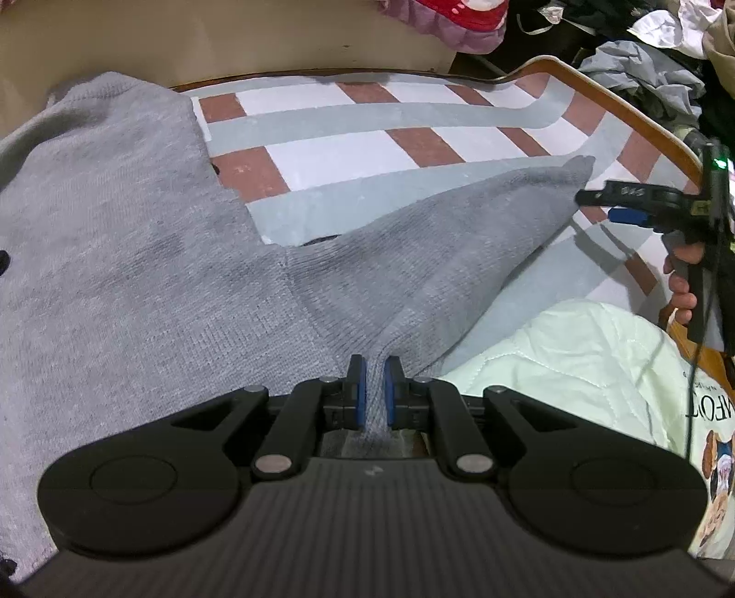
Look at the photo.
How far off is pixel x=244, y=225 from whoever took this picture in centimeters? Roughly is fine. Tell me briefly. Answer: It's 21 centimeters away.
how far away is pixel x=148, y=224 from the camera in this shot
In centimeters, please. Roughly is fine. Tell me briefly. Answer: Depth: 19 centimeters.
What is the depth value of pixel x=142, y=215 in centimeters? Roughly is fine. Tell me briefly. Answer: That's 20 centimeters.
